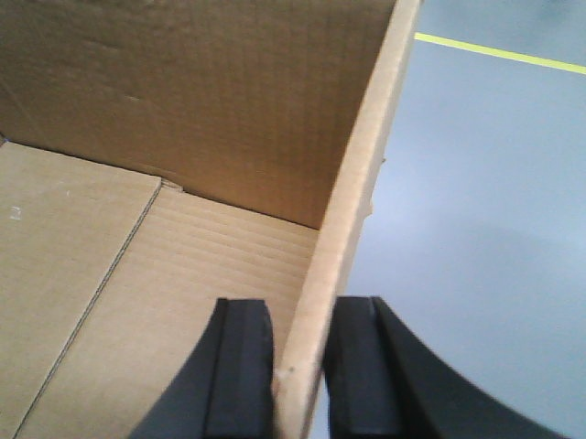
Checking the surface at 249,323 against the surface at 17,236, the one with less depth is the surface at 249,323.
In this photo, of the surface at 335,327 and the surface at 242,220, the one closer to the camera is the surface at 335,327.
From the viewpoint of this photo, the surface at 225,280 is 316 millimeters away.
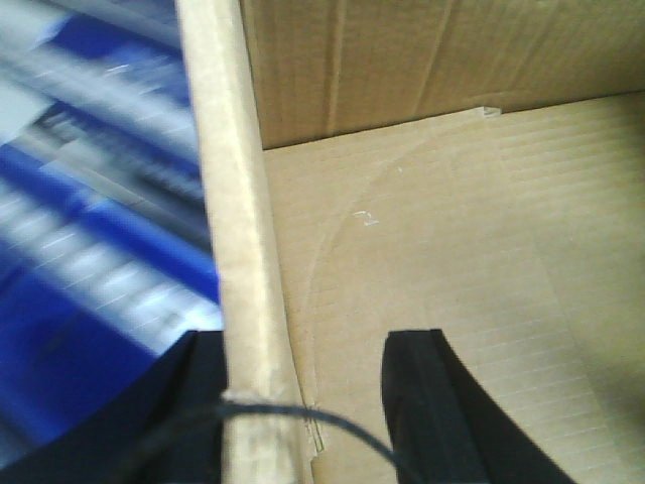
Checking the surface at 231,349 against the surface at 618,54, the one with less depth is the surface at 231,349.
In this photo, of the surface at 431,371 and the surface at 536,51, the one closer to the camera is the surface at 431,371.
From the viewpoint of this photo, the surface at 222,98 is 111 millimeters away.
